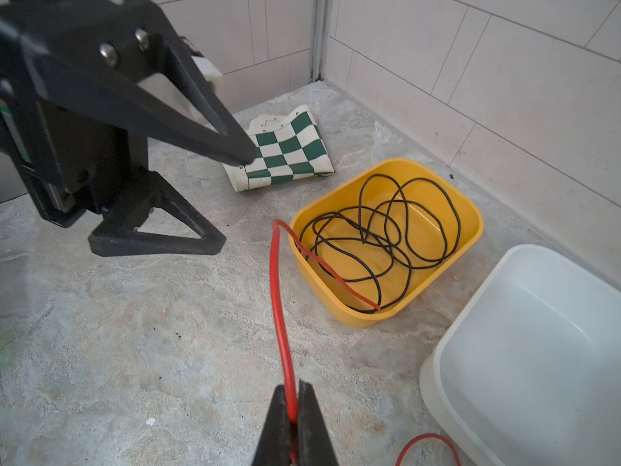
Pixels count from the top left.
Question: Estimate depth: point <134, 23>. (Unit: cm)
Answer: Around 11.4 centimetres.

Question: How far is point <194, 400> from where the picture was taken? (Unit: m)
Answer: Around 0.265 metres.

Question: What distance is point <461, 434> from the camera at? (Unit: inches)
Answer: Around 9.0 inches.

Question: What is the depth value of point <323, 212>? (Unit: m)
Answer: Around 0.371 metres.

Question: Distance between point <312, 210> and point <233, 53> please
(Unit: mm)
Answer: Around 419 millimetres.

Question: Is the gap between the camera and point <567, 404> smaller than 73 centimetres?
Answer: Yes.

